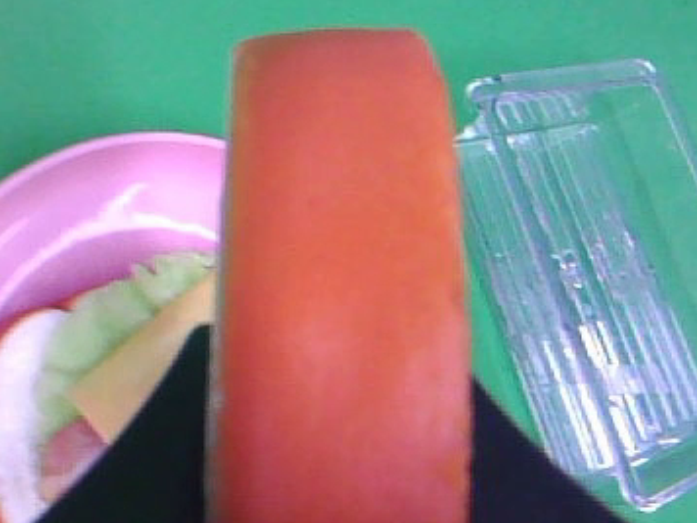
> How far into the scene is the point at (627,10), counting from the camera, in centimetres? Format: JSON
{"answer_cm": 60.1}
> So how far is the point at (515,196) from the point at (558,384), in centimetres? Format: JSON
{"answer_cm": 9.5}
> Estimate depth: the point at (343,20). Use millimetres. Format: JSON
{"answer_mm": 472}
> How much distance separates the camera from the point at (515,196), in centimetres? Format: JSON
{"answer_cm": 49.6}
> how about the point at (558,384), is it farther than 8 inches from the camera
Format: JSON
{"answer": true}
